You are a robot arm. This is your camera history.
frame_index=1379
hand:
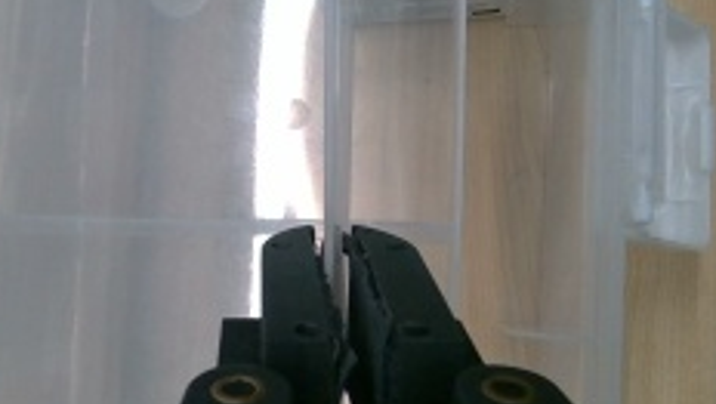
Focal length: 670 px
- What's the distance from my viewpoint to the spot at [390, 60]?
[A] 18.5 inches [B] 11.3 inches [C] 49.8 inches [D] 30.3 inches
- [B] 11.3 inches
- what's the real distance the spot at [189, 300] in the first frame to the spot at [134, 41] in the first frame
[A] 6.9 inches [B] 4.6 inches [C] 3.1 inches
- [C] 3.1 inches
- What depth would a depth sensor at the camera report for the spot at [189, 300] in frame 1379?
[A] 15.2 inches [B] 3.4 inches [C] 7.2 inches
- [C] 7.2 inches
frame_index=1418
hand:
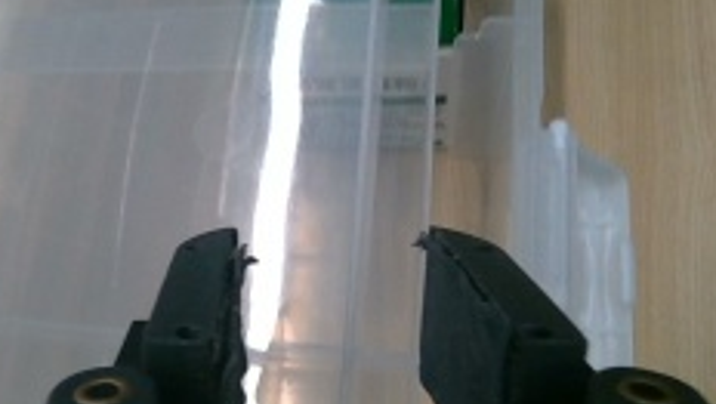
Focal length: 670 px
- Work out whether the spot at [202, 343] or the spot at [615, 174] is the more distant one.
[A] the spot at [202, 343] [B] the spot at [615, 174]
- [B] the spot at [615, 174]
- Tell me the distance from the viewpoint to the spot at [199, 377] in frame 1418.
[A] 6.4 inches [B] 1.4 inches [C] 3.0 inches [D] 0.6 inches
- [C] 3.0 inches
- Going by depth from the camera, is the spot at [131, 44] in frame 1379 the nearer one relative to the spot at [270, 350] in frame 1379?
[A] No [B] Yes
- [A] No
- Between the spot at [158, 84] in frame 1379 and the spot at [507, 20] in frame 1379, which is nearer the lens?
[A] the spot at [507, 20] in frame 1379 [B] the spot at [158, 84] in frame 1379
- [B] the spot at [158, 84] in frame 1379
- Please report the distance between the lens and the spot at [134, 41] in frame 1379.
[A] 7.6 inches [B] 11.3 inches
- [A] 7.6 inches
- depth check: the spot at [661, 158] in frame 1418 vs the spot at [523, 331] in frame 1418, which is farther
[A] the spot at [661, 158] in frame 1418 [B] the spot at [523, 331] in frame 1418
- [A] the spot at [661, 158] in frame 1418
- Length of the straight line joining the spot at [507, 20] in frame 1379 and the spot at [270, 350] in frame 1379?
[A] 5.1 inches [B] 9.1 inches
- [B] 9.1 inches
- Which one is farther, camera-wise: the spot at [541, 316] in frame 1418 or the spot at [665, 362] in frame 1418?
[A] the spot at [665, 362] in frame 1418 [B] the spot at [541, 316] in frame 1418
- [A] the spot at [665, 362] in frame 1418
